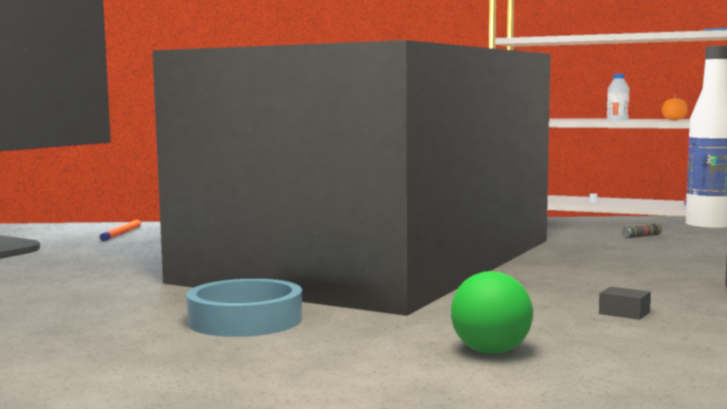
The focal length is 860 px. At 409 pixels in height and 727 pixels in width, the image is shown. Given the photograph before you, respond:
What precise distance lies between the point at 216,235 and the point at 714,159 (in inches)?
26.34

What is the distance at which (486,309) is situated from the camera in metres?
0.569

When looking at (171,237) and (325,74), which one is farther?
(171,237)

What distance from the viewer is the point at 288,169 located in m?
0.735

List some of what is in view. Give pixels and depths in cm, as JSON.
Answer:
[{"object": "ball", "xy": [491, 312], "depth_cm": 56.8}, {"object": "battery", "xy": [641, 230], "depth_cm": 103.8}, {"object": "bottle", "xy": [712, 148], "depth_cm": 109.9}]

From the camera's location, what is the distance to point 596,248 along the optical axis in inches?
38.56

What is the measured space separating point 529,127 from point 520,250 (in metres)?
0.135

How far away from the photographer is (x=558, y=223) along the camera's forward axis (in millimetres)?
1153

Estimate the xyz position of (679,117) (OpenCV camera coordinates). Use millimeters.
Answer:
(863, -237, 2356)

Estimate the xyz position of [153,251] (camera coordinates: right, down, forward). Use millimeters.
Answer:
(-241, 54, 985)

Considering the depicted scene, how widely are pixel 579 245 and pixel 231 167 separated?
44.2 cm

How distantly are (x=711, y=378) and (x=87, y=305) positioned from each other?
501mm

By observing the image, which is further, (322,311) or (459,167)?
(459,167)

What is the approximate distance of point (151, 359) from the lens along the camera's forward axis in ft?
1.942

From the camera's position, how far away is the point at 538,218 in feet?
3.253

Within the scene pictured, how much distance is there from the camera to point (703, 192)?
1.111 meters

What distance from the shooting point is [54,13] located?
1086mm

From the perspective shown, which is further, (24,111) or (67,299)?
(24,111)
